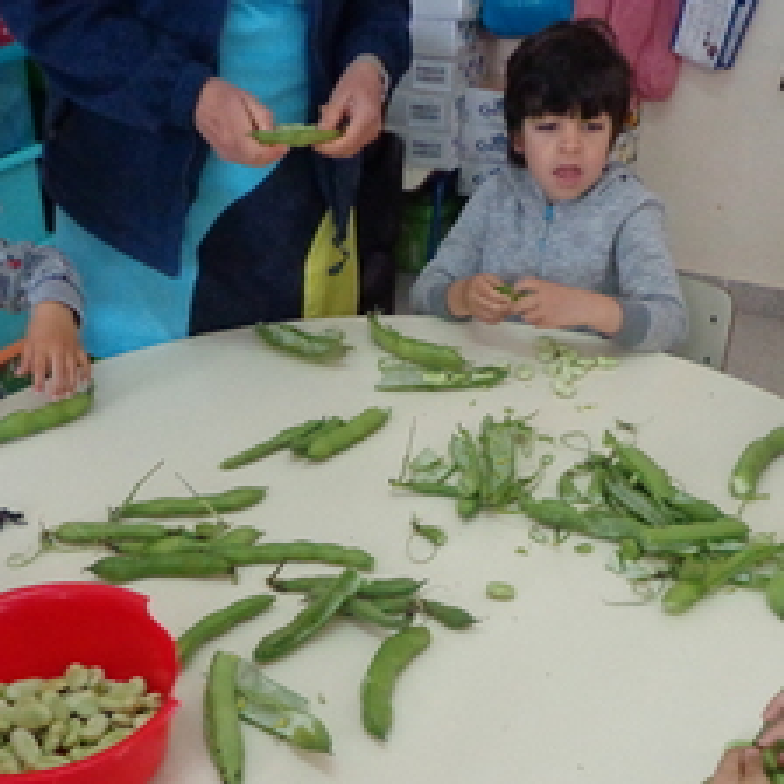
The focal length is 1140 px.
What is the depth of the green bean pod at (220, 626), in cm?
141.1
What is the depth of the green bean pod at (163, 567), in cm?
150.6
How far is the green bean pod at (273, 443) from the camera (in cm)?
177.5
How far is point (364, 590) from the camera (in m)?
1.47
